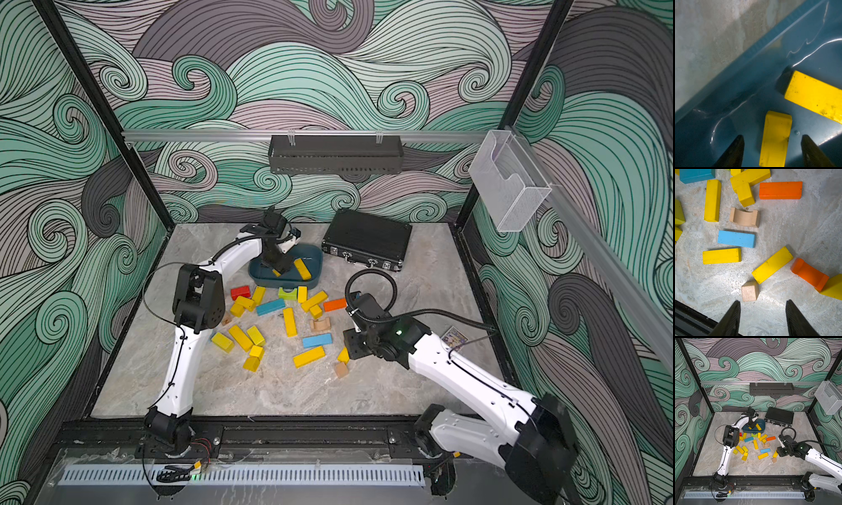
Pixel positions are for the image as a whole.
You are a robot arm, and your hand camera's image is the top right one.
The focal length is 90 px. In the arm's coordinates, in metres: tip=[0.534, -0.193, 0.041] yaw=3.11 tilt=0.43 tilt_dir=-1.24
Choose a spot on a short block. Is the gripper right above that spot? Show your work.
Short block: at (775, 138)
Where the gripper would land: (773, 133)
Error right in the picture ≈ 0.002 m
Error up in the picture ≈ -0.006 m
Picture right, in the arm's axes = (cos(yaw), sin(yaw)) = (cos(3.11), sin(3.11)) = (-1.000, 0.032)
Picture up, in the arm's axes = (-sin(yaw), cos(yaw)) = (-0.032, -1.000)
Move = error right × picture right + error up × picture up = 0.002 × (-1.000, 0.032) + (-0.006) × (-0.032, -1.000) = (-0.002, 0.006) m
New position = tip + move = (0.534, -0.193) + (-0.002, 0.006) = (0.532, -0.187) m
Distance to move = √((-0.002)² + 0.006²) = 0.006 m
Lined up (within 0.02 m)? 0.006 < 0.02, so yes
